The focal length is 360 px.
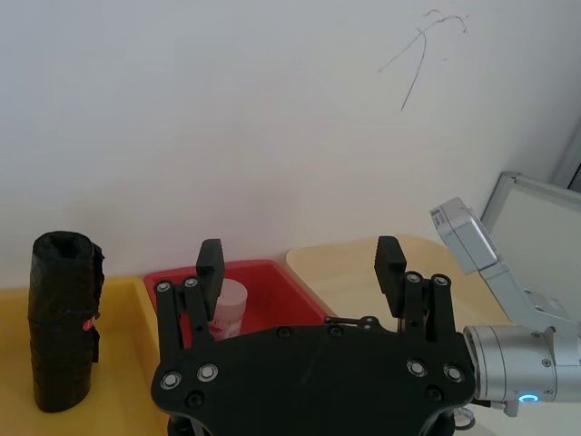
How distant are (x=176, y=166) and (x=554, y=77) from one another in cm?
91.0

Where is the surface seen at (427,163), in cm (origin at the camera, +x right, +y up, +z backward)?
(26.1, 10.7, -67.6)

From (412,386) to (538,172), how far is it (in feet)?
3.818

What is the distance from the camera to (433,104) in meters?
0.615

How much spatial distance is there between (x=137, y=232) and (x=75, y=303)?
0.111 metres

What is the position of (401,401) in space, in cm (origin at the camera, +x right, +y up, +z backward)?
(3.1, -5.0, -9.8)

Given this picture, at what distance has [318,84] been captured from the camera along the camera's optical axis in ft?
1.516

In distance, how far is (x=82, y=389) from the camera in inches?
12.86

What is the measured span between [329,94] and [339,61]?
1.69 inches

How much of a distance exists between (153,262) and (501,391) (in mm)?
353

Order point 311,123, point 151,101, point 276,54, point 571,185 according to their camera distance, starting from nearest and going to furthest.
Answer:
point 151,101 → point 276,54 → point 311,123 → point 571,185

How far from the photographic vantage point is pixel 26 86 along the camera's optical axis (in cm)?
28.3

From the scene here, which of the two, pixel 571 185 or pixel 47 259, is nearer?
pixel 47 259

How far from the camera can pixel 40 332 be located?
0.279 metres

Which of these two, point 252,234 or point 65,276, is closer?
point 65,276

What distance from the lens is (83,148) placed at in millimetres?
322

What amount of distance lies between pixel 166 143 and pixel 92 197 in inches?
3.53

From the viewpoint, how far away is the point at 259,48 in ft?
1.294

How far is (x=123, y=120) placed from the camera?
33.6 centimetres

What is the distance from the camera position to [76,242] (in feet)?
1.012

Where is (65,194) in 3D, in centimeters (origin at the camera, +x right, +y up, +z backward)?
(-20.7, 2.3, -32.8)

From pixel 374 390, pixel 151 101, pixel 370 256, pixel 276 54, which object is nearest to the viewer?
pixel 374 390

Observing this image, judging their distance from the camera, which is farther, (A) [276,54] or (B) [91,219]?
(A) [276,54]
